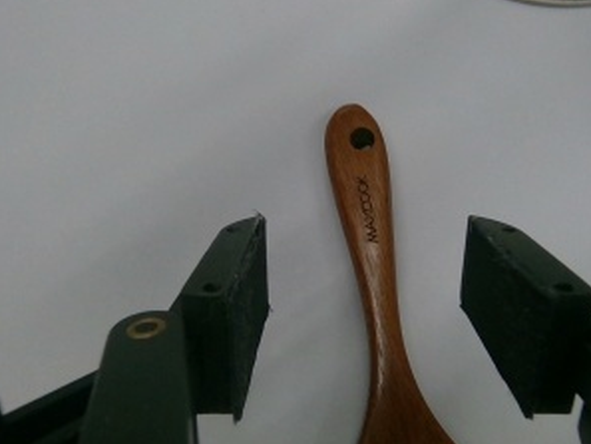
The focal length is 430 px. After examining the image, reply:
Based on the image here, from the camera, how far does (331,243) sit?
165mm

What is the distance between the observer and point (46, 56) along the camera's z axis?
20.9 cm

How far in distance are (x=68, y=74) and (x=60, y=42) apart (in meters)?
0.02

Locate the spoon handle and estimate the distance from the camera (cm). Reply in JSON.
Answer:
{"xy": [373, 255], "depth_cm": 15.0}

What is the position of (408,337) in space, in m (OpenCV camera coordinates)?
(0.040, 0.041, 0.150)

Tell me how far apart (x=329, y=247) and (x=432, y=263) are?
0.128 feet

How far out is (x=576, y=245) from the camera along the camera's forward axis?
15.5cm

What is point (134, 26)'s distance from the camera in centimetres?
21.0

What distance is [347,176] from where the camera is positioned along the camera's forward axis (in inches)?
6.28

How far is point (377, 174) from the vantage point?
0.16m

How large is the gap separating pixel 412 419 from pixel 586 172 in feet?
0.38

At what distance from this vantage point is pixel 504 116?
175mm

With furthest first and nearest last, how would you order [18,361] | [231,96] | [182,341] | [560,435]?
[231,96]
[18,361]
[560,435]
[182,341]

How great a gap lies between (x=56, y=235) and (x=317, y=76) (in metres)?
0.13

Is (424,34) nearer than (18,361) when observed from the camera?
No

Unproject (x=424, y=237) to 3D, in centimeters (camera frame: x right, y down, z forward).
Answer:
(4.9, 0.6, 16.2)

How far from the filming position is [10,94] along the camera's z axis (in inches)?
8.01

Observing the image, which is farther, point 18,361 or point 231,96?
point 231,96
